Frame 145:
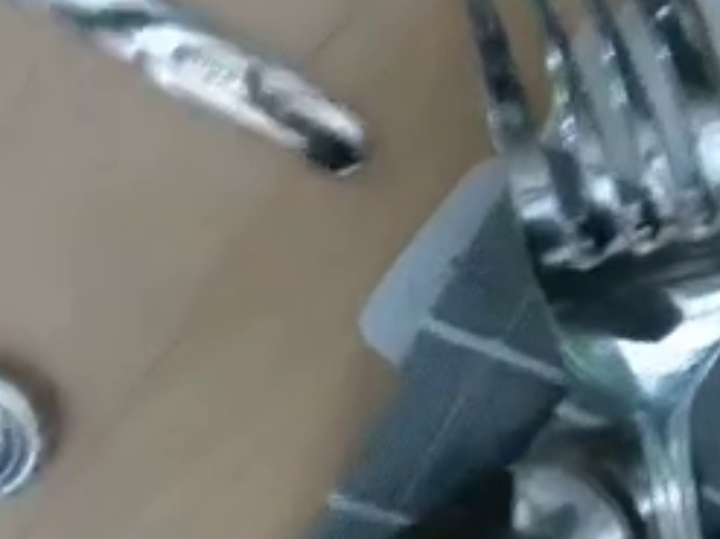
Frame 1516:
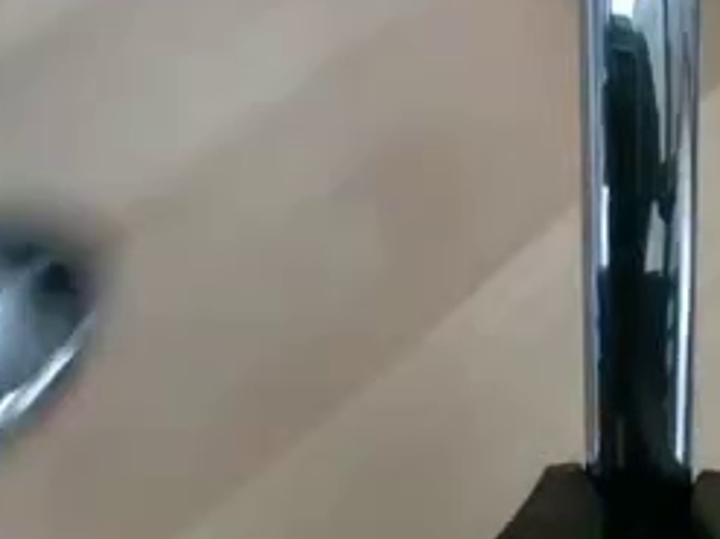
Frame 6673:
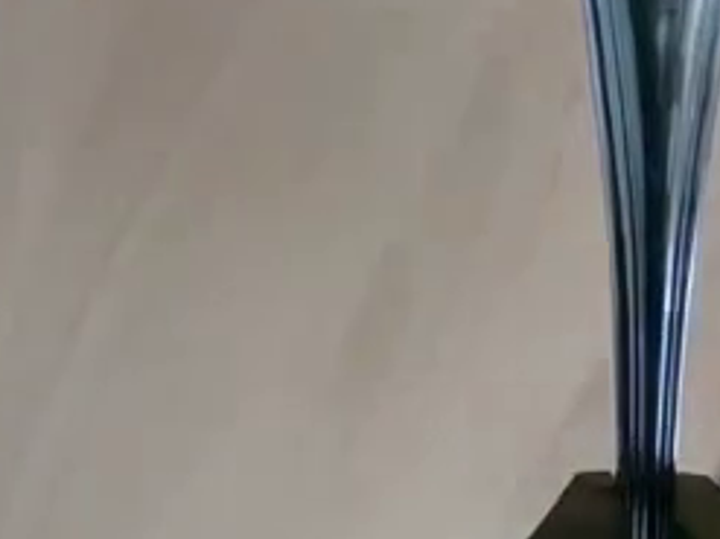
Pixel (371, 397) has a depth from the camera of 16.2 centimeters.
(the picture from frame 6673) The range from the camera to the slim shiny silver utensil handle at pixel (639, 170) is 8.4 centimeters.
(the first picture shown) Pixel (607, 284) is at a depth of 11.0 centimeters.
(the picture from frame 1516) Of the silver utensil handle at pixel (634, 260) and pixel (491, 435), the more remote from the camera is pixel (491, 435).
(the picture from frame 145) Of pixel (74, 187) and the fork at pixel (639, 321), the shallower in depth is the fork at pixel (639, 321).
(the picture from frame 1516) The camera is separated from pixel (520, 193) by 18.2 centimeters.
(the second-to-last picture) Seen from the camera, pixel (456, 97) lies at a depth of 18.4 centimeters.
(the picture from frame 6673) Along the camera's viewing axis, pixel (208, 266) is 14.8 centimeters out.
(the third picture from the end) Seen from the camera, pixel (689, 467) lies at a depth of 11.7 centimeters.
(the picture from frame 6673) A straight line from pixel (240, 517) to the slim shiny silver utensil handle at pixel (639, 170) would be 10.6 centimeters long.
